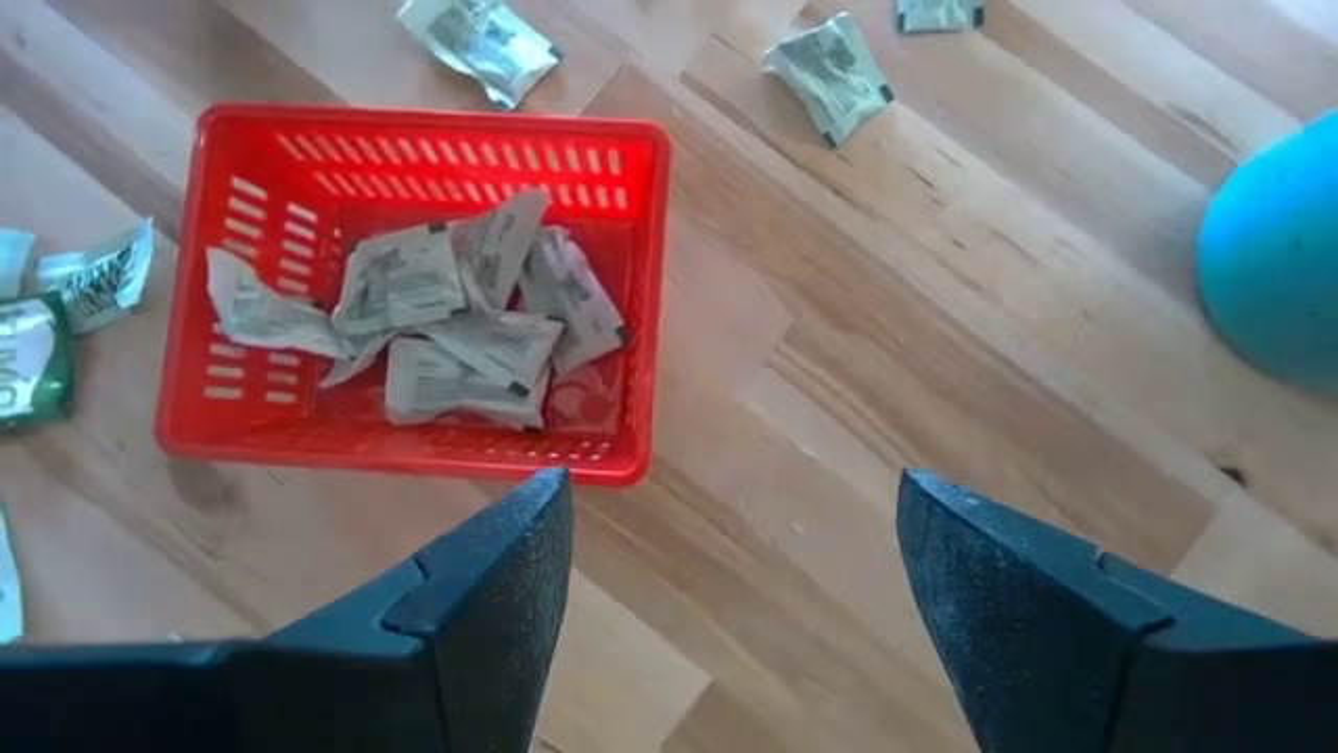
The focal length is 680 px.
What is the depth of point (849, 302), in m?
0.27
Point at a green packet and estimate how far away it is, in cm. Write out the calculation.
Pixel: (34, 321)
Opposite edges: (37, 295), (37, 421)
Size in pixels = 421 - 295 = 126 px
Actual size: about 5.0 cm
Depth = focal length * actual size / size in pixels = 680 * 5.0 / 126 = 27.0 cm
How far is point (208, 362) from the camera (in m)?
0.22
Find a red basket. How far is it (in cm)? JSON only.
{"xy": [314, 176], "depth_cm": 25.0}
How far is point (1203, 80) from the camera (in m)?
0.27
